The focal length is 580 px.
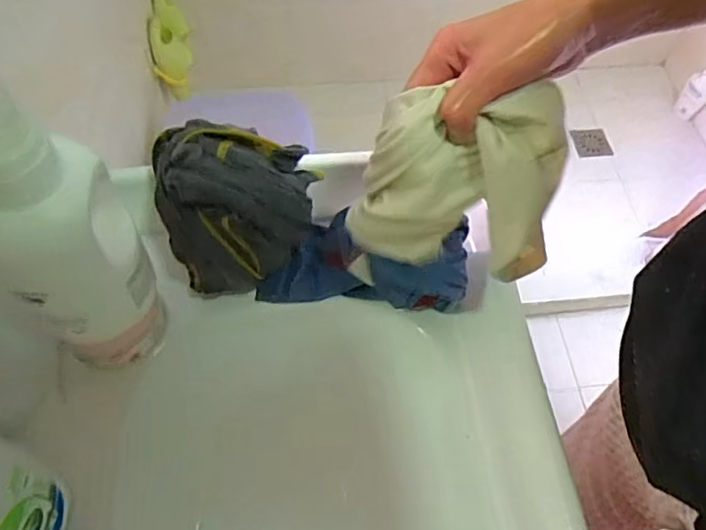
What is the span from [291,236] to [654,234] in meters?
1.248

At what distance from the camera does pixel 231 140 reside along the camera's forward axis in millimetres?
509

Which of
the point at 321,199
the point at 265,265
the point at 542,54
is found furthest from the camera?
the point at 321,199

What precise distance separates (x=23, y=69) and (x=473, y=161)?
1117 millimetres

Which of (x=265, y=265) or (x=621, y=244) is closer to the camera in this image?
(x=265, y=265)

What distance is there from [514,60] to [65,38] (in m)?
1.130

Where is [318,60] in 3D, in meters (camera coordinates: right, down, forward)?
(-0.100, -0.597, 1.698)

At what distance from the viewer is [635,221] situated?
164.0cm

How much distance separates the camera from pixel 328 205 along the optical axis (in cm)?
59.7

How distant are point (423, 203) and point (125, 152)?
3.704ft

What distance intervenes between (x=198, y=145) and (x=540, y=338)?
1098 millimetres

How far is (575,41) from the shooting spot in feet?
1.149

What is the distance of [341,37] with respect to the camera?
1.676m

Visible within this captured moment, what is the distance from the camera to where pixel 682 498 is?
37.2 centimetres

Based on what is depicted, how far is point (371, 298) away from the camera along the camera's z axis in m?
0.538

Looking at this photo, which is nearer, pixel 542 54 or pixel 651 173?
pixel 542 54

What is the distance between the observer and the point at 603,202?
65.59 inches

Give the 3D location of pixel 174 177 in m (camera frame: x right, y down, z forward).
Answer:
(-0.145, -0.072, 0.473)

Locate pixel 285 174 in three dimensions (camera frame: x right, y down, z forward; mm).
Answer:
(-60, -80, 515)

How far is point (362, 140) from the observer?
1.622 meters

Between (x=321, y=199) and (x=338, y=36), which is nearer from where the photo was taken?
(x=321, y=199)

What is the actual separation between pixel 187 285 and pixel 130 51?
898mm

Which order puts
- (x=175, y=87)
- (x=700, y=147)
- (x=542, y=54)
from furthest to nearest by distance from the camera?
(x=700, y=147), (x=175, y=87), (x=542, y=54)
